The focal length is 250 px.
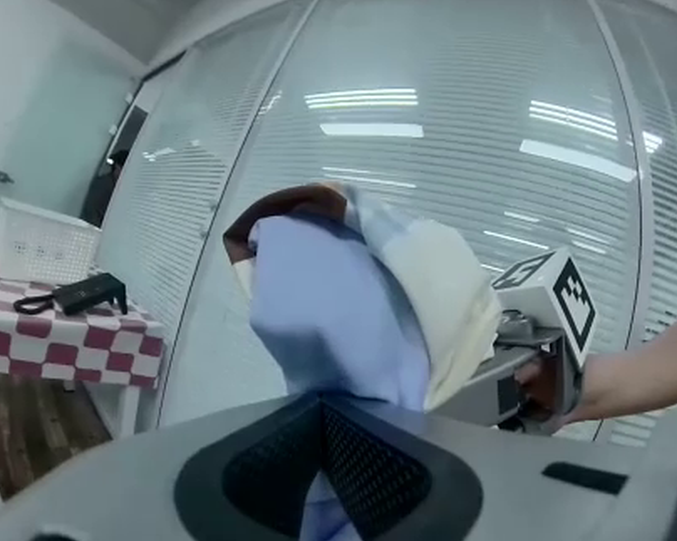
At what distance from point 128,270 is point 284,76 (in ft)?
3.588

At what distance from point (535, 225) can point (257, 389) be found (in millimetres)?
771

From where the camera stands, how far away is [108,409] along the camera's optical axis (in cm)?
78.7

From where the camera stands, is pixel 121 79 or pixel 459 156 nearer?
pixel 459 156

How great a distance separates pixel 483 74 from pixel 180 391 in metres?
1.342

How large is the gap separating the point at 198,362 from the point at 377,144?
0.830 m

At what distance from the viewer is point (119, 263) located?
101.5 cm

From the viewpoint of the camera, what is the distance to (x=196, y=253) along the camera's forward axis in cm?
77.6

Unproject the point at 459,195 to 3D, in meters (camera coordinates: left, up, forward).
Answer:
(-0.274, 0.169, 0.533)

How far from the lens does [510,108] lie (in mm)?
516

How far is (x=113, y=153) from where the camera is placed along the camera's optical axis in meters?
1.719

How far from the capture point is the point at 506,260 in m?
0.479

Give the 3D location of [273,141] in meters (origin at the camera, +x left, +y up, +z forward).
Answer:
(0.205, 0.422, 0.752)

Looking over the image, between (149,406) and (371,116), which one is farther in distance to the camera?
(149,406)

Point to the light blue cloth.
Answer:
(334, 315)

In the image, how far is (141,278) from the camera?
902mm

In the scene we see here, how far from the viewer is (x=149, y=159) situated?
109.9cm

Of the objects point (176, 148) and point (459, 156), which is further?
point (176, 148)
